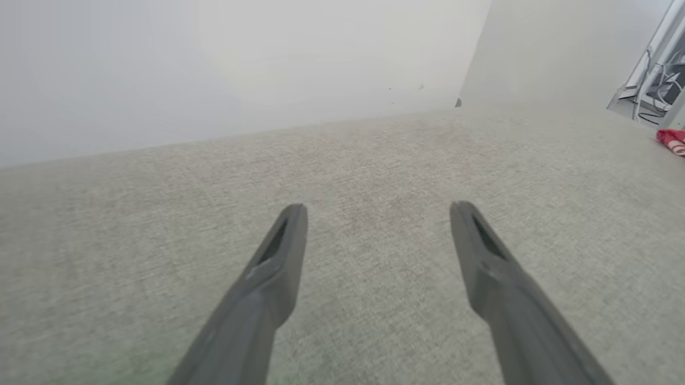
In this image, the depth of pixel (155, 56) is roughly 31.5 centimeters.
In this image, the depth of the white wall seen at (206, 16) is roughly 31.9 centimeters.
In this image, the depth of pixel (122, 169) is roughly 20.3 centimeters.
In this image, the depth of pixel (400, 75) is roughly 49.7 centimeters.
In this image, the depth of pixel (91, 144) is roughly 32.7 centimeters.
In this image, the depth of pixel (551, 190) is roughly 23.2 centimeters.
